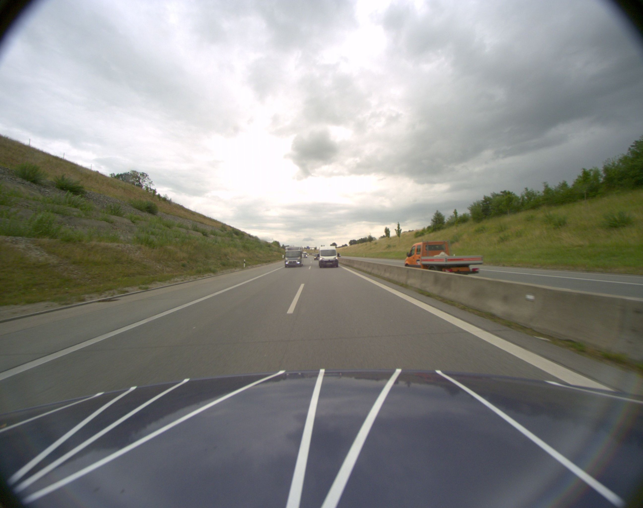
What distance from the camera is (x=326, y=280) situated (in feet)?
46.3

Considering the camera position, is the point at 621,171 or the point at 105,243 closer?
the point at 105,243

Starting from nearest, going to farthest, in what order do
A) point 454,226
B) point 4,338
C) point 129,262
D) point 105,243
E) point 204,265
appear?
point 4,338 < point 129,262 < point 105,243 < point 204,265 < point 454,226

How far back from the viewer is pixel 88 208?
21914 millimetres

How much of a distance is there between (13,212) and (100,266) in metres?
8.78

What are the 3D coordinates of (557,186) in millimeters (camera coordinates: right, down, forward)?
(35536, -10553, 34251)

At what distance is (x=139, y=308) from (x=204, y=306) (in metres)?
2.34

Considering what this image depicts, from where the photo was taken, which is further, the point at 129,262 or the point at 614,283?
the point at 129,262

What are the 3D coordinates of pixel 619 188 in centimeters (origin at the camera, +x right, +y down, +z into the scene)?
(3504, -796, 2665)

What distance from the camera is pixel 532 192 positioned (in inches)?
1432

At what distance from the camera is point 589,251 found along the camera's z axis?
17315 millimetres

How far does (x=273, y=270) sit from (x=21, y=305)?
1717cm

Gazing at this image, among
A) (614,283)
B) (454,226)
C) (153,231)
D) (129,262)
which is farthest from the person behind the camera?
(454,226)

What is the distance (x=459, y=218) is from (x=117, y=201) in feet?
216

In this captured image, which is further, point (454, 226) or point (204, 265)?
point (454, 226)

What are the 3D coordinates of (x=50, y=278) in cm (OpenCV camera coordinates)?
(-1185, 94, 982)

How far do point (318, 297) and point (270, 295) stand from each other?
7.08ft

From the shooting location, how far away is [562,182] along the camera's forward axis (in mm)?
33214

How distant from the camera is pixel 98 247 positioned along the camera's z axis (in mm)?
14598

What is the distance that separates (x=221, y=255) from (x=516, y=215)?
46381 mm

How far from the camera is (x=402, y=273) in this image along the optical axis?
10854mm

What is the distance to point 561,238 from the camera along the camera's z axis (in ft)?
71.7

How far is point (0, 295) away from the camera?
7726 millimetres
